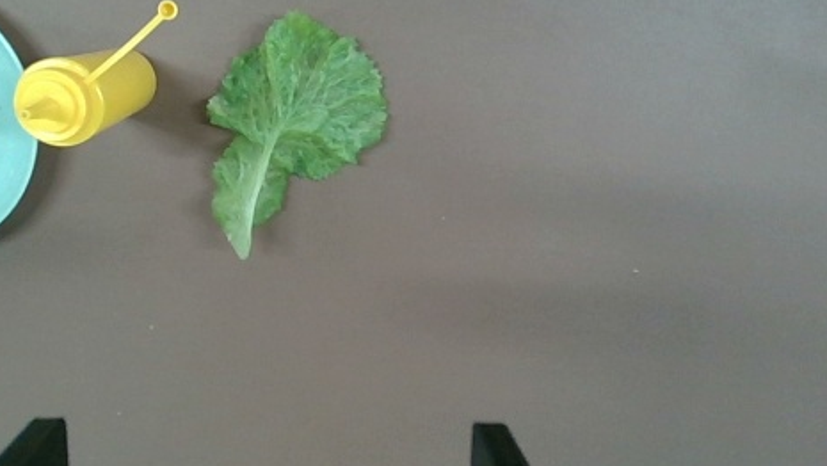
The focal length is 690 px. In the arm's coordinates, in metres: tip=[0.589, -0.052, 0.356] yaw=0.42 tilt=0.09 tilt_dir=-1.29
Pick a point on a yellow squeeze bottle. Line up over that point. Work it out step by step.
Yellow squeeze bottle: pixel (70, 96)
Spot straight below the gripper: (307, 171)
Offset right in the image ≈ -0.117 m
Offset up in the image ≈ 0.067 m
Image right, in the arm's axes = (cos(yaw), sin(yaw)) = (cos(0.42), sin(0.42)) = (0.913, 0.408)
Image up, in the arm's axes = (-sin(yaw), cos(yaw)) = (-0.408, 0.913)
Move = offset right · image right + offset up · image up = -0.117 · (0.913, 0.408) + 0.067 · (-0.408, 0.913) = (-0.134, 0.013) m
New position = tip + move = (0.589, -0.052) + (-0.134, 0.013) = (0.455, -0.039) m
Length of the move = √((-0.134)² + 0.013²) = 0.135 m
Lined up before moving (within 0.02 m)? 0.135 ≥ 0.02, so no
